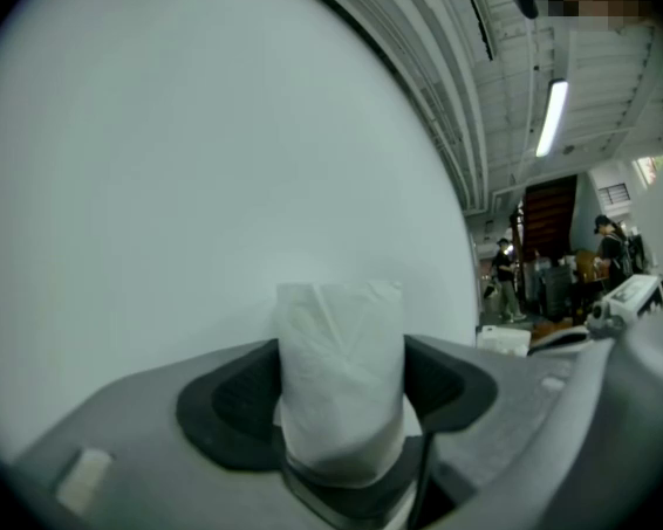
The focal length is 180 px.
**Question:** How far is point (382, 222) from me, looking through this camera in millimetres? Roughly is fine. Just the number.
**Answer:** 279

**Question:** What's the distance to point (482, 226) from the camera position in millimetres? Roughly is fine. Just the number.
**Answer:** 3717

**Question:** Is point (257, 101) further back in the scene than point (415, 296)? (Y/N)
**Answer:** N

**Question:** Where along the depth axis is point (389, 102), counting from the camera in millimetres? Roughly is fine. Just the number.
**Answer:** 490

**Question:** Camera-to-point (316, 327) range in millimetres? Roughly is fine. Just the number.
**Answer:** 84

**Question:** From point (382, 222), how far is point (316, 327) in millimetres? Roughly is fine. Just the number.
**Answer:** 237

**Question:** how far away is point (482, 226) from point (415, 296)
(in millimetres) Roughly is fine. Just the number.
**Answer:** 5143

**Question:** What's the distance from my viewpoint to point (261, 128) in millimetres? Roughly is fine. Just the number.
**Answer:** 132

